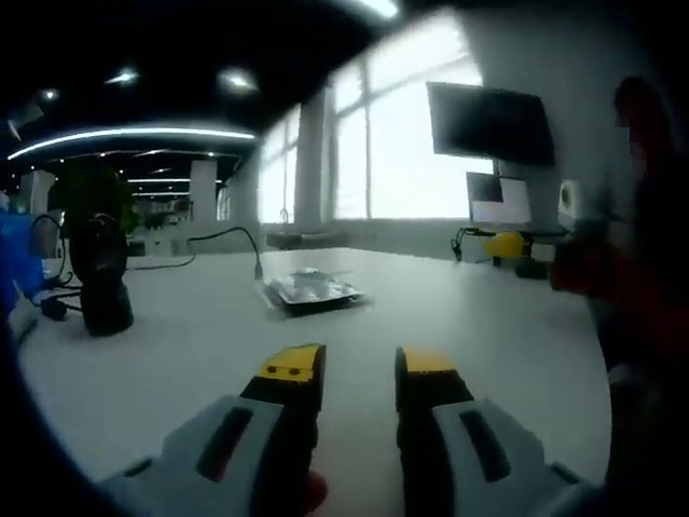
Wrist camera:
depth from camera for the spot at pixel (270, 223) Roughly 3730 millimeters from the viewpoint.
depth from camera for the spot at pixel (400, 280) Roughly 540 millimeters from the viewpoint.
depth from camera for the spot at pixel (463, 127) Roughly 737 millimeters from the viewpoint.
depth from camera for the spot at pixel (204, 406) Roughly 115 millimeters from the viewpoint.
